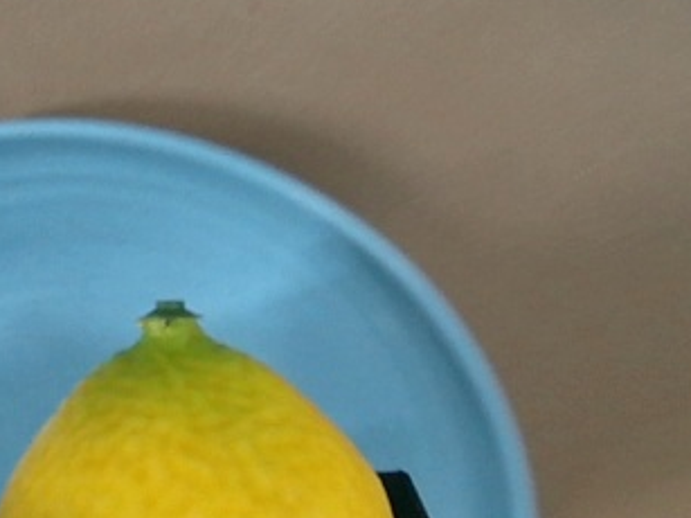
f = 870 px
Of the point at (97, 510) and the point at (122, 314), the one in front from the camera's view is the point at (97, 510).
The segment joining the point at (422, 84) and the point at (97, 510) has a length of 12.0 cm.
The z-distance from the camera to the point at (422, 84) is 19.3 cm.
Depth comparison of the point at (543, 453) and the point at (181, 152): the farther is the point at (543, 453).
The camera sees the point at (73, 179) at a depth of 17.2 cm.
